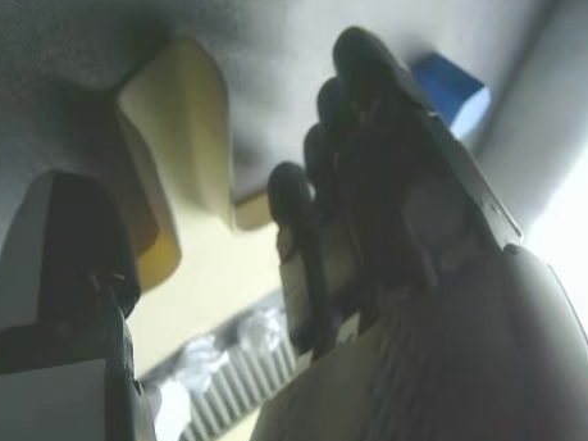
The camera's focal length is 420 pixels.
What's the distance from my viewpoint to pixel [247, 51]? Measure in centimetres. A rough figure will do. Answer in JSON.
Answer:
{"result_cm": 16}
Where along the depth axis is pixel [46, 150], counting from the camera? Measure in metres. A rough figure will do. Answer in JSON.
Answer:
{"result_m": 0.14}
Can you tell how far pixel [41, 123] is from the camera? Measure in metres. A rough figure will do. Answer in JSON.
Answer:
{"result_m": 0.13}
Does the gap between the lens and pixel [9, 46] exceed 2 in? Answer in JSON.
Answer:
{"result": true}
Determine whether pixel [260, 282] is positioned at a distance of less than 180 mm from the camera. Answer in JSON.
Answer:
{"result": false}
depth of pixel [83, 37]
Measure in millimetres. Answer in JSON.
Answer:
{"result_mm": 127}
